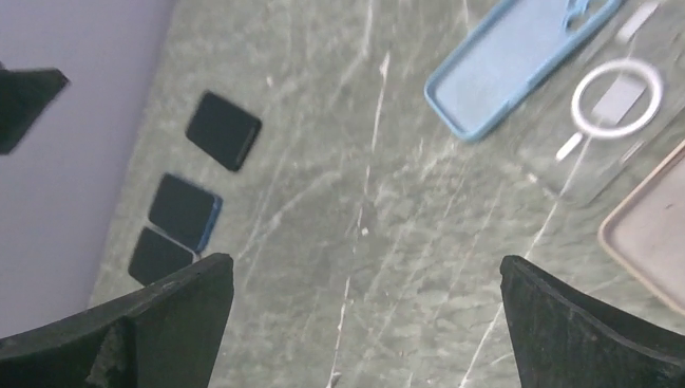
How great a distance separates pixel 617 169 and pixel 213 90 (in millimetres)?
527

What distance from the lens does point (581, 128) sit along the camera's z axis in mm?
302

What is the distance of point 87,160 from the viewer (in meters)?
0.759

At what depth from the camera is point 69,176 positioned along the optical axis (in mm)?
740

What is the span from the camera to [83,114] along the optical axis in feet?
2.492

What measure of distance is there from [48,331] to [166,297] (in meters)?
0.025

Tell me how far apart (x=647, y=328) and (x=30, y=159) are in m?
0.810

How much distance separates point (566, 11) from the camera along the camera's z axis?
1.094ft

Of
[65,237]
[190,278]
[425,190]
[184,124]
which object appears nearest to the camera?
[190,278]

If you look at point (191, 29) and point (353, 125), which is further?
point (191, 29)

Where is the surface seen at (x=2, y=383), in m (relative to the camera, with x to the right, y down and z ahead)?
(-0.045, 0.025, 0.064)

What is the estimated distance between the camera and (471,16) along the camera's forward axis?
0.393 metres

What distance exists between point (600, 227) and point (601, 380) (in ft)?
0.747

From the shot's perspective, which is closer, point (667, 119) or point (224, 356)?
point (667, 119)

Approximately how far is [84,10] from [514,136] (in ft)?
2.391

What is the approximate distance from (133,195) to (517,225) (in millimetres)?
602

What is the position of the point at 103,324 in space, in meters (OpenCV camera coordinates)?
(-0.045, 0.025, 0.090)

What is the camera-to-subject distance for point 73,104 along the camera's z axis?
2.455 feet

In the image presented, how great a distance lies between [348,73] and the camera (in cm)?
47.7

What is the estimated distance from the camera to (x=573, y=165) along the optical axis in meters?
0.298

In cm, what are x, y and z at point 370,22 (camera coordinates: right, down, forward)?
(3.0, -17.6, 47.6)

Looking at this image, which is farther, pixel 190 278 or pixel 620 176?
pixel 620 176

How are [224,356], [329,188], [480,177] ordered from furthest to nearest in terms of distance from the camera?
1. [224,356]
2. [329,188]
3. [480,177]
